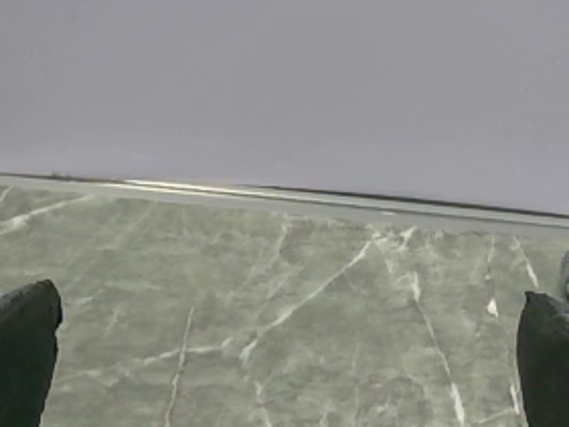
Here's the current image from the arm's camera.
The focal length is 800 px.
Q: Not the pixel distance, the real one: how far is point <229, 191> from point <207, 419>? Roughly is fine. Say it as you would aloud.
A: two hundred forty millimetres
Q: Point <37, 7> is how far from the camera? Roughly is fine. Say it as you would aloud.
A: six hundred nine millimetres
Q: What is the distance between point <531, 49> and point <37, 7>, measured point to point? Roughly is fine. Say it as you would aloud.
A: three hundred eighty millimetres
